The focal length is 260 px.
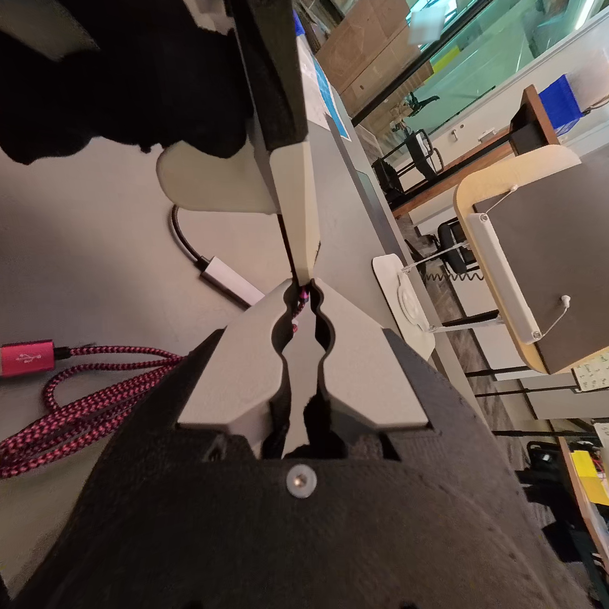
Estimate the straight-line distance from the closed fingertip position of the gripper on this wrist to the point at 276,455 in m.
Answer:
0.148

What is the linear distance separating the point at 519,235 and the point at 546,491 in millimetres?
2644

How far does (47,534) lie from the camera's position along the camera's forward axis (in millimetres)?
113

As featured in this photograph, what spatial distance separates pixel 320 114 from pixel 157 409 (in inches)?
25.82

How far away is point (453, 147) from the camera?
3412mm

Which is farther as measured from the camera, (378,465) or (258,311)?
(258,311)

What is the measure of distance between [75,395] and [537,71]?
4.600 m

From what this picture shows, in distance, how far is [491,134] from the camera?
2161 mm

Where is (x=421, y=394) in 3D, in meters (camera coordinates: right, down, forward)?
(0.033, 0.025, 0.071)

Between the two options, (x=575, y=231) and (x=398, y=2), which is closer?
(x=575, y=231)

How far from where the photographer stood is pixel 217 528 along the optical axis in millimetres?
43

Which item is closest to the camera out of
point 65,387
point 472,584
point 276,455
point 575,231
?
point 472,584

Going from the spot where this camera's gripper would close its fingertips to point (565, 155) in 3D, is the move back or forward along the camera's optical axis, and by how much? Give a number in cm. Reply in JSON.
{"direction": "forward", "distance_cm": 27.3}

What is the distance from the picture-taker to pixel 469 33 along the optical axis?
11.726 ft

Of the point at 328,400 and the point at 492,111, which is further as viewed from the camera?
the point at 492,111

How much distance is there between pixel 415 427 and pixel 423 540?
0.024 metres

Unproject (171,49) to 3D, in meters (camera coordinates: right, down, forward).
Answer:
(-0.039, -0.074, 0.074)

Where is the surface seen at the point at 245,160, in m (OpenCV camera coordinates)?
(-0.023, -0.056, 0.098)

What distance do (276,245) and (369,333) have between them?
225mm

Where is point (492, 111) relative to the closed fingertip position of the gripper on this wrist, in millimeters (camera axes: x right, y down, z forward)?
(2282, -2333, 2951)

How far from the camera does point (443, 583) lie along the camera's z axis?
3.8 centimetres

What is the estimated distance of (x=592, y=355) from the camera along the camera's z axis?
1.305 feet

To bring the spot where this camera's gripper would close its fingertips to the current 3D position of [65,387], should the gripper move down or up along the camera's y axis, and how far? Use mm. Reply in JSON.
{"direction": "down", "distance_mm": 58}

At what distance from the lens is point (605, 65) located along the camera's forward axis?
106.9 centimetres

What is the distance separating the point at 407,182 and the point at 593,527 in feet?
12.714

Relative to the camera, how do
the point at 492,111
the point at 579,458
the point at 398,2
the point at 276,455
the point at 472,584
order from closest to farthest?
the point at 472,584
the point at 276,455
the point at 579,458
the point at 398,2
the point at 492,111

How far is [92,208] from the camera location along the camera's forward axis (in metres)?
0.169
